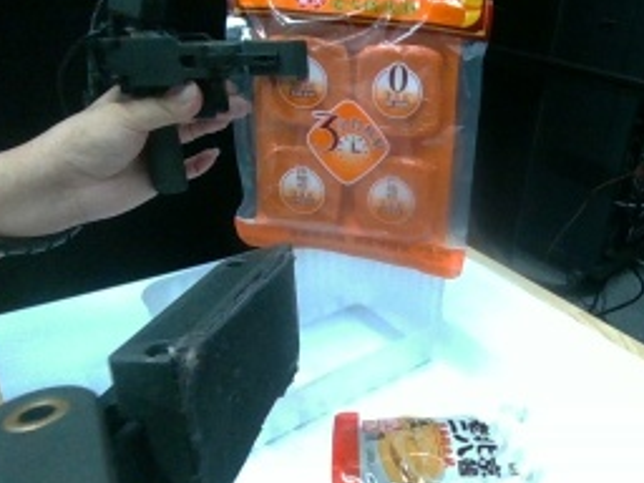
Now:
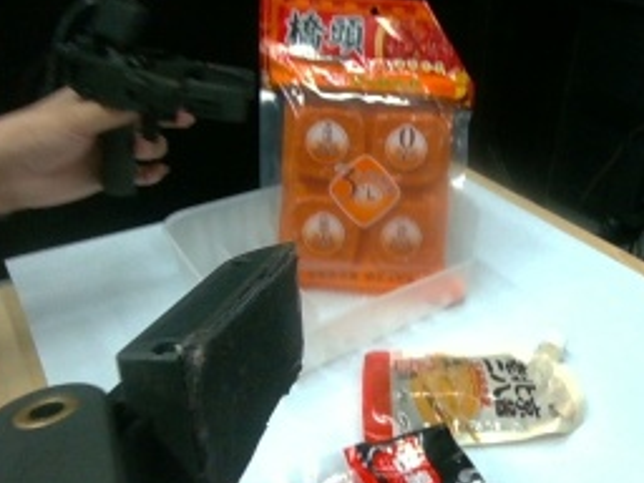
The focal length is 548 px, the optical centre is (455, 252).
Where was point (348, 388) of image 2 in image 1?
[318, 450]
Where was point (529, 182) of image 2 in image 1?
[498, 234]
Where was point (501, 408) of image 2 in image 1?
[464, 468]
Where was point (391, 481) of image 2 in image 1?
out of view
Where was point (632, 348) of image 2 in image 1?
[588, 407]
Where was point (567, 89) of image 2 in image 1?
[533, 146]
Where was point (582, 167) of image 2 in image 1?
[548, 220]
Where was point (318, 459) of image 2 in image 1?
out of view
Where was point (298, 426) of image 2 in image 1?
out of view
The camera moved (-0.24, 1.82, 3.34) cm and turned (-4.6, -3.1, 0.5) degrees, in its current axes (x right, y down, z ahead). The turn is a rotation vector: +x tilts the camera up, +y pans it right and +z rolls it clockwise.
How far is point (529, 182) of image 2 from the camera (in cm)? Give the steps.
Match in image 1: (498, 234)
Lens distortion: small
Without the rotation = (498, 234) rotated by (4.6, 3.1, -0.5) degrees = (528, 189)
Disparity in y = 189 - 182 = 7 px, too small to triangulate
Depth ≈ 181.8 cm
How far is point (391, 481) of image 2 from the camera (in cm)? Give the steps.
Match in image 1: out of view, so can't triangulate
Depth ≈ 33.5 cm
